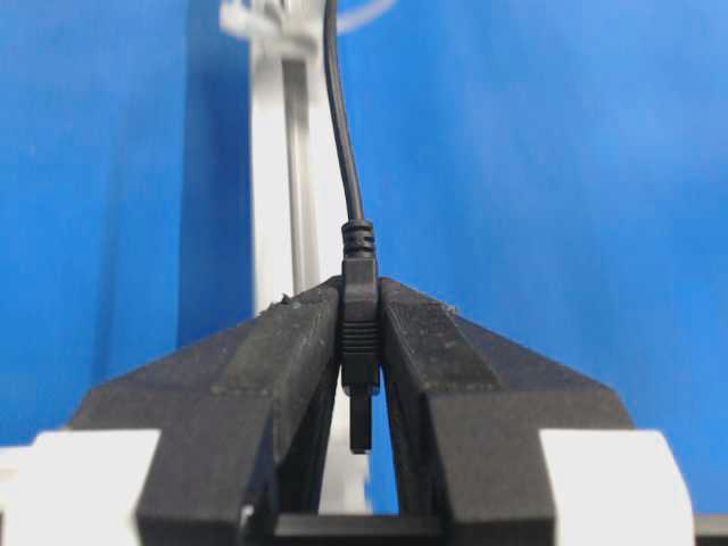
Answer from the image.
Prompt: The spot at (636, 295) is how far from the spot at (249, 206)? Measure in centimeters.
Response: approx 13.6 centimeters

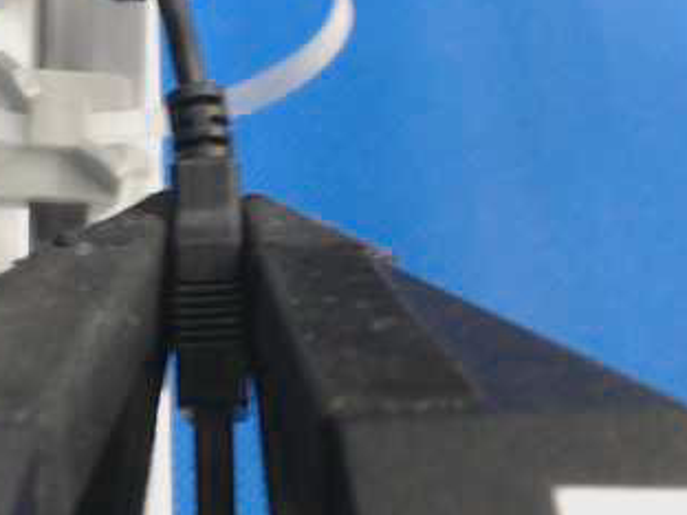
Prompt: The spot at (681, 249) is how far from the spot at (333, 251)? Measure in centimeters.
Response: approx 12.8 centimeters

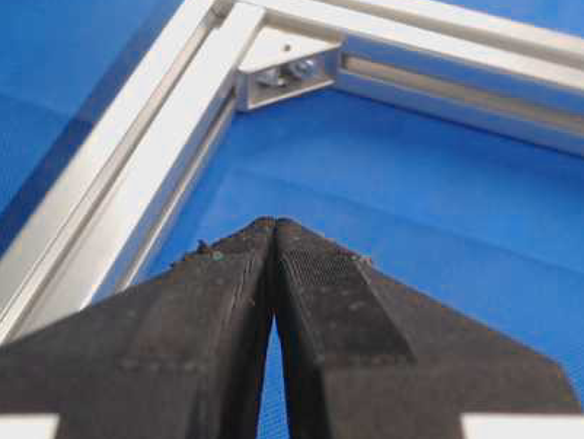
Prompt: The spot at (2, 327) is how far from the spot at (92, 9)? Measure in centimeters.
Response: approx 16.9 centimeters

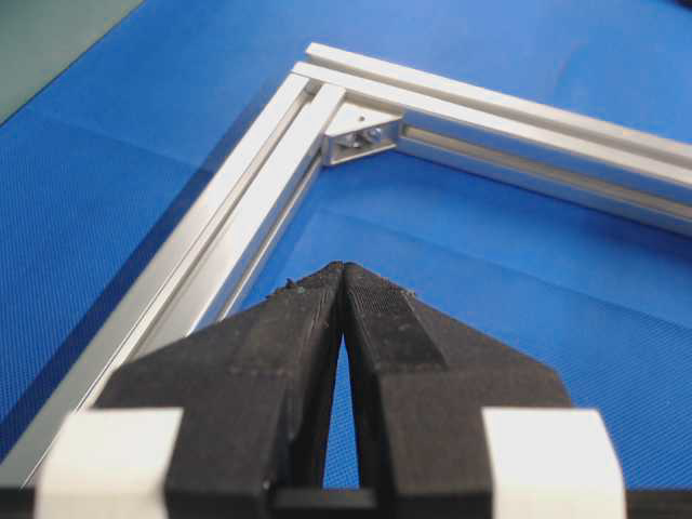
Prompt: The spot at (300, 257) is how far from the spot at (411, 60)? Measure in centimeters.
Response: approx 16.5 centimeters

